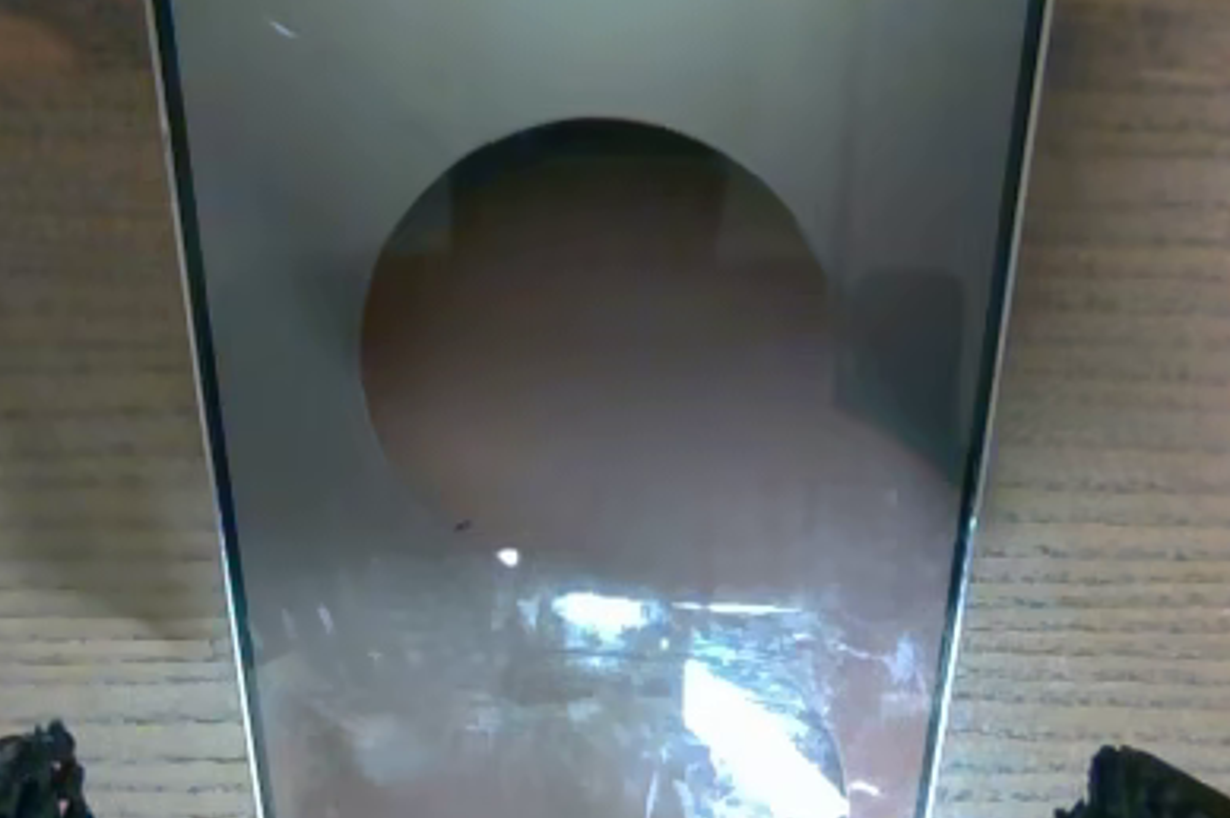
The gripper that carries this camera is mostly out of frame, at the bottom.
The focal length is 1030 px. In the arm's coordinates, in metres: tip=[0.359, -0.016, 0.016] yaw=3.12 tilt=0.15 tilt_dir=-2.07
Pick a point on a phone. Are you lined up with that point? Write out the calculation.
Phone: pixel (594, 442)
Going straight down, the gripper lands at: (582, 699)
Gap right in the picture ≈ 0.001 m
Gap up in the picture ≈ 0.029 m
Picture right, in the arm's axes = (cos(yaw), sin(yaw)) = (cos(3.12), sin(3.12)) = (-1.000, 0.022)
Picture up, in the arm's axes = (-sin(yaw), cos(yaw)) = (-0.022, -1.000)
Move = gap right * picture right + gap up * picture up = 0.001 * (-1.000, 0.022) + 0.029 * (-0.022, -1.000) = (-0.002, -0.029) m
Target = tip + move = (0.359, -0.016) + (-0.002, -0.029) = (0.357, -0.045) m
Distance to move = sqrt((-0.002)^2 + (-0.029)^2) = 0.029 m
Lined up (within 0.02 m)? 0.029 >= 0.02, so no
